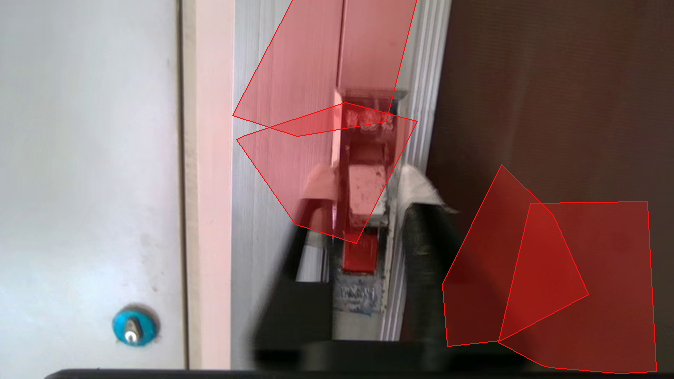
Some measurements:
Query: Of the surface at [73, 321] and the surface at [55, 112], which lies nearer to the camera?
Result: surface at [55, 112]
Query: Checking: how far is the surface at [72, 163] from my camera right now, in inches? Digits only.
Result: 8.5
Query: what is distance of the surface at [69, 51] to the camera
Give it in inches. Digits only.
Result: 7.8
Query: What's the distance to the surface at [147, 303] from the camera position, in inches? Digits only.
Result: 9.6
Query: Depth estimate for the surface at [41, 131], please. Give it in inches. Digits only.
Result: 8.2
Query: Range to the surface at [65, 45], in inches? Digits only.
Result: 7.7
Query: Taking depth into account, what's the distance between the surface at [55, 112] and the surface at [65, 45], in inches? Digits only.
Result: 1.6
